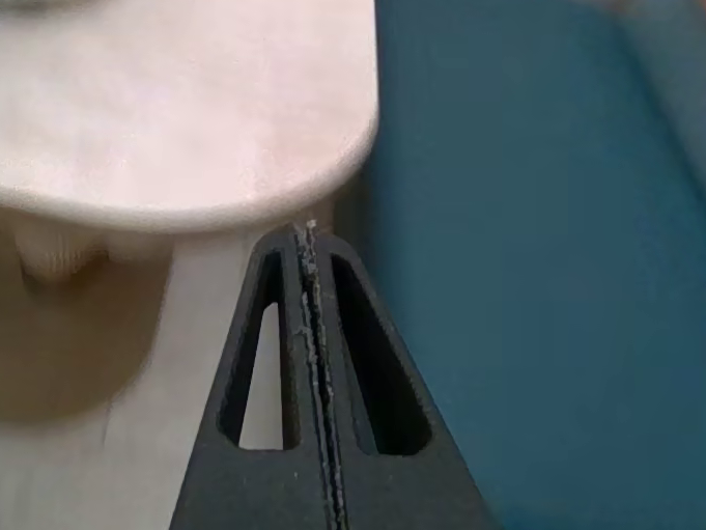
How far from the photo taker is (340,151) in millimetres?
377

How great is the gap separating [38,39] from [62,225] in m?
0.14

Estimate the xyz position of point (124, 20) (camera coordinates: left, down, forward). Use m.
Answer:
(0.143, -0.153, 0.402)

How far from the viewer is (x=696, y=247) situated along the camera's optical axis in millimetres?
902

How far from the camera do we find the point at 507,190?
0.86 m

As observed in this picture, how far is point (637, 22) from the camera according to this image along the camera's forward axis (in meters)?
1.30

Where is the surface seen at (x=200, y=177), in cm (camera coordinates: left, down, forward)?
(7.8, -4.4, 33.1)

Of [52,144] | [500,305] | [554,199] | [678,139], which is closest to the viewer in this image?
[52,144]

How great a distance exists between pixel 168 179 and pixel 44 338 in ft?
2.58

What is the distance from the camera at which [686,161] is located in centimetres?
102.0

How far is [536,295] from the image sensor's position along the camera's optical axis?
0.76m

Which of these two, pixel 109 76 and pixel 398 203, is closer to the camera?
pixel 109 76

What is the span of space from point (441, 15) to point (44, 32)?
0.85 m

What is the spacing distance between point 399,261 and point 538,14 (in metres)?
0.67

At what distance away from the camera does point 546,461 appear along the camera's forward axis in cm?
62.8

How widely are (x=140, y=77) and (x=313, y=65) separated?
0.366ft

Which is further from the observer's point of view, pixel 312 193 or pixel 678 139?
pixel 678 139

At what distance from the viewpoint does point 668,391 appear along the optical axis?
2.387 ft

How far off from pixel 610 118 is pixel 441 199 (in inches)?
14.43

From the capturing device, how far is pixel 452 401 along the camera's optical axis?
63.9 cm

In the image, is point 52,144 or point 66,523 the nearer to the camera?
point 52,144

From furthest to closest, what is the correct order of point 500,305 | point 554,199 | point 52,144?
point 554,199, point 500,305, point 52,144

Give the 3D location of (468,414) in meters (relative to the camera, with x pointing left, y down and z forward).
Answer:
(-0.101, 0.137, 0.636)
